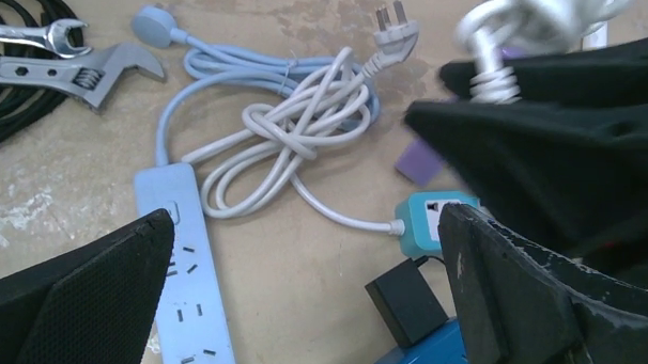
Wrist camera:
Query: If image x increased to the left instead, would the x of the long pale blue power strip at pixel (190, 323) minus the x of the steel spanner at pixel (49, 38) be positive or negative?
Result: Negative.
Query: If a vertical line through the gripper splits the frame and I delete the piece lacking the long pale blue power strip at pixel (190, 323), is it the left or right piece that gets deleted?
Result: Right.
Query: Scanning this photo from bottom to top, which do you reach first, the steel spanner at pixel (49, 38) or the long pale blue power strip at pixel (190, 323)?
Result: The long pale blue power strip.
